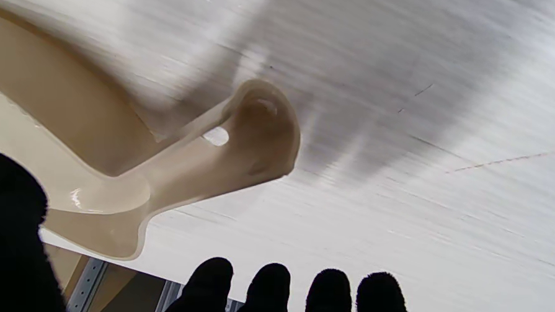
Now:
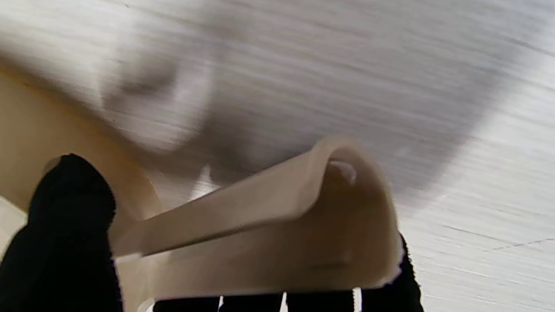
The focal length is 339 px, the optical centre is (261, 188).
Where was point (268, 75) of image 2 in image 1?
out of view
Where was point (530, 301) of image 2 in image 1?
[484, 242]
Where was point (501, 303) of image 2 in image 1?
[457, 244]
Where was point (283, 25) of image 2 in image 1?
out of view
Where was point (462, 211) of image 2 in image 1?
[430, 118]
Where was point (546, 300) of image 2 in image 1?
[499, 241]
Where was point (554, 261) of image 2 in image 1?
[511, 190]
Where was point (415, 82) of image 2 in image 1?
out of view
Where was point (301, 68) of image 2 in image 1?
out of view
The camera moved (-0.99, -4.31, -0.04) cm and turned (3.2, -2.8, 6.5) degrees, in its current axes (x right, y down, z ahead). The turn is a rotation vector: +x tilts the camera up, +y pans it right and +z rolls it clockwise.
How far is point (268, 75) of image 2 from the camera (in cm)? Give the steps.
Same point in image 1: out of view, so can't triangulate
Depth ≈ 10.9 cm
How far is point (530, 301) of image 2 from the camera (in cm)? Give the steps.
Same point in image 1: (484, 242)
Lens distortion: small
Without the rotation = (484, 242) rotated by (-3.2, 2.8, -6.5) degrees = (517, 236)
Disparity in y = 236 − 301 = -65 px
Pixels from centre = 236 − 188 = 48 px
Depth = (focal length × move down − pixels from centre × move ahead) ÷ disparity = (339 × (-4.31) − 48 × (-0.04)) ÷ (-65) = (-1461.09 − (-1.92)) ÷ (-65) = -1459.17 ÷ (-65) = 22.4 cm
